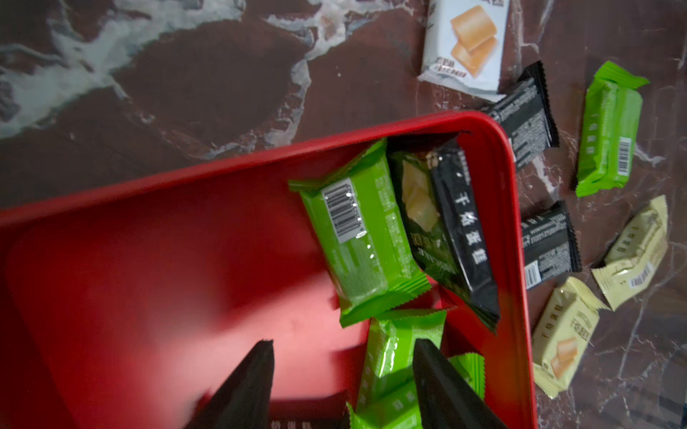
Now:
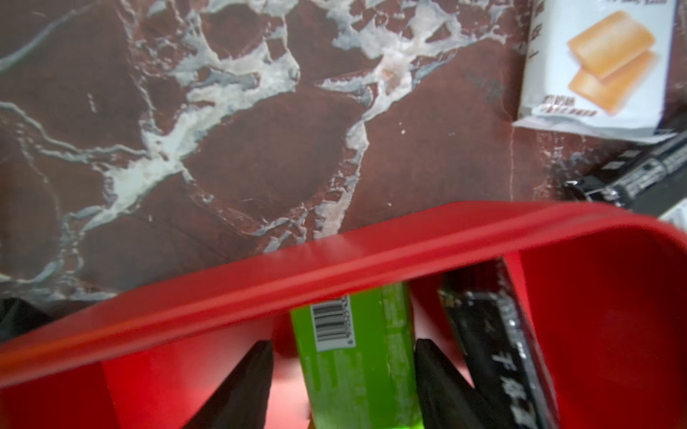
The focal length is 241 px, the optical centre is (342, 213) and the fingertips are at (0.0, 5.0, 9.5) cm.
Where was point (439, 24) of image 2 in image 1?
out of view
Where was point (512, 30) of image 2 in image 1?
[417, 6]
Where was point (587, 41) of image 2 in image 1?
[461, 22]
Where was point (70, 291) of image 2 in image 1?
out of view
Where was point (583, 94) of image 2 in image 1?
[459, 60]
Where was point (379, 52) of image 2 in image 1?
[318, 0]
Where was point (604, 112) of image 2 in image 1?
[470, 74]
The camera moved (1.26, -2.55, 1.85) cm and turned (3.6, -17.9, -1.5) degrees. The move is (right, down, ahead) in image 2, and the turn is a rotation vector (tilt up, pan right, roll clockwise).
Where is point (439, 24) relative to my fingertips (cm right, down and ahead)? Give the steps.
In image 1: out of view, so can't triangulate
Estimated depth: about 10.0 cm
Right of the camera: about 4.0 cm
Down from the camera: about -7.4 cm
Offset = (right, down, depth) - fingertips = (4.0, -7.4, 10.0) - (0.0, 5.0, 9.5) = (4.0, -12.4, 0.5) cm
Between the fingers? no
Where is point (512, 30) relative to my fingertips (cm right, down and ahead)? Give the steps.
In image 1: (417, 6)
Lens distortion: small, but non-square pixels can throw off triangulation
Estimated depth: about 10.0 cm
Right of the camera: about 7.1 cm
Down from the camera: about -7.1 cm
Offset = (right, down, depth) - fingertips = (7.1, -7.1, 10.0) - (0.0, 5.0, 9.5) = (7.1, -12.1, 0.5) cm
Between the fingers? no
